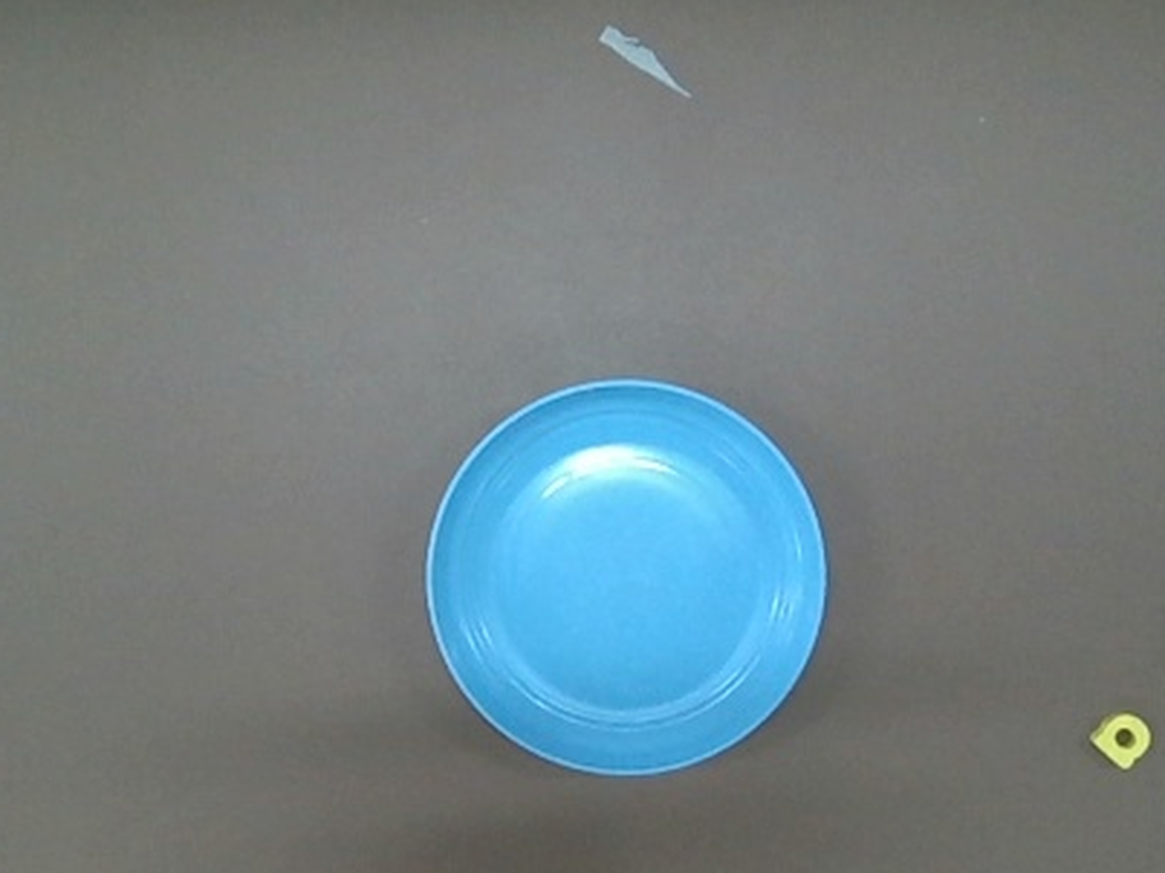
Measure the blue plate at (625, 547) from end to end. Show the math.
Actual span ≈ 19.6 cm
Opposite edges: (429, 578), (825, 578)
Apparent span = 825 − 429 = 396 px
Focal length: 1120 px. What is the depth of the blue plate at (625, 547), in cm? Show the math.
Depth = focal length × actual span ÷ apparent span = 1120 × 19.6 ÷ 396 = 55.4 cm
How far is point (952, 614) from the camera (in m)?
0.580
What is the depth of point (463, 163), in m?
0.568
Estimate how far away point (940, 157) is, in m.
0.565
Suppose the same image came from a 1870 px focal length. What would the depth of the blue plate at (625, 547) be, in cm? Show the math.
Depth = focal length × actual span ÷ apparent span = 1870 × 19.6 ÷ 396 = 92.6 cm
